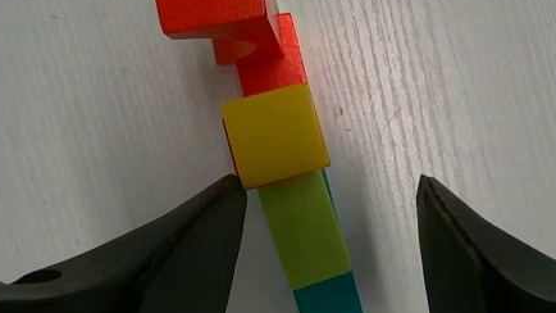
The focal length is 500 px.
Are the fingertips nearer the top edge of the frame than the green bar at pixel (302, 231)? yes
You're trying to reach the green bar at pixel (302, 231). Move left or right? left
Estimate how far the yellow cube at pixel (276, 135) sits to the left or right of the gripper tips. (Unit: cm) left: 1.5 centimeters
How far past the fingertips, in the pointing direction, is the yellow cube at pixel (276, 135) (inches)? 0.2 inches
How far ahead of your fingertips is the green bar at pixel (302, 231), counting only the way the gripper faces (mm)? 9 millimeters
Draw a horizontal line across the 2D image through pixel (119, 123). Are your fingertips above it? no
